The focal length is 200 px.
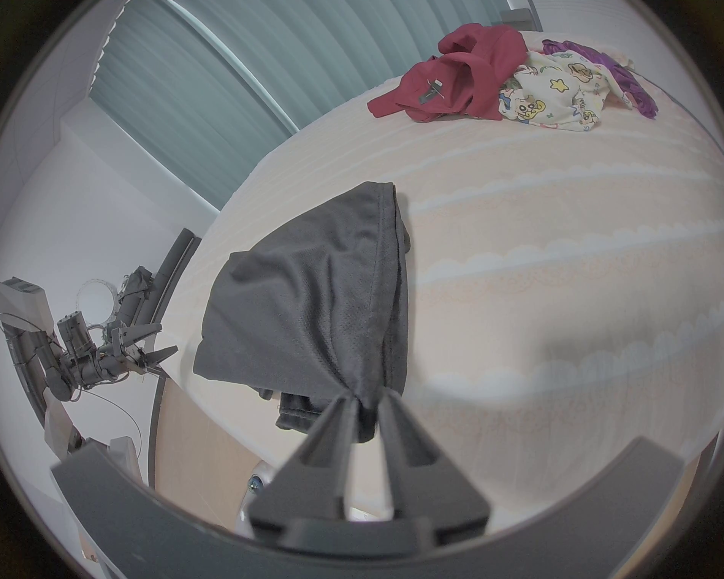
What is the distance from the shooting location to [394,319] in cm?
11.9

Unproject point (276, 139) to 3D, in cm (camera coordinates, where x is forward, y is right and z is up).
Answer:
(132.1, -71.2, 125.7)

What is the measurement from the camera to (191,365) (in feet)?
0.91

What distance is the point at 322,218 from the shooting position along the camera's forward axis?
18.9 centimetres

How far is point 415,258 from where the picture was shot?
0.15m

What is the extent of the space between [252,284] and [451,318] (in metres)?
0.20

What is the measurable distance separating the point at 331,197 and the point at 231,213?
677 millimetres

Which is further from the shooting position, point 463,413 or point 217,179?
point 217,179

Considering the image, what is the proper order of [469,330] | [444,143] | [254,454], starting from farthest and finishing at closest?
1. [444,143]
2. [254,454]
3. [469,330]

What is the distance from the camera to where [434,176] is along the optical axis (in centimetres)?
18.0

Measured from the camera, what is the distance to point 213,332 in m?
0.22

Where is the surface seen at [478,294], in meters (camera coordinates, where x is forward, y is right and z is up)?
(0.112, 0.072, -0.003)

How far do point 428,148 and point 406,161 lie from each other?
0.113ft

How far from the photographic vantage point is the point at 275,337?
14.8 cm

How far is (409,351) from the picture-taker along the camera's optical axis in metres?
0.12

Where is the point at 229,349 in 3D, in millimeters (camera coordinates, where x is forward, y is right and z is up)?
(182, -142, -64)

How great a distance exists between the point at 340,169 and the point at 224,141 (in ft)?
6.33

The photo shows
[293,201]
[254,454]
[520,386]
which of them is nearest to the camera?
[520,386]

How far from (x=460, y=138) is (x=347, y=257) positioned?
0.21 m

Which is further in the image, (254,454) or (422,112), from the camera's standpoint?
(422,112)

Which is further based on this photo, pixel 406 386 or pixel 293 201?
pixel 293 201

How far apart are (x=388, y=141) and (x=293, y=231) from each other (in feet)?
0.75

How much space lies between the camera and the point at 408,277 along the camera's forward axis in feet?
0.47
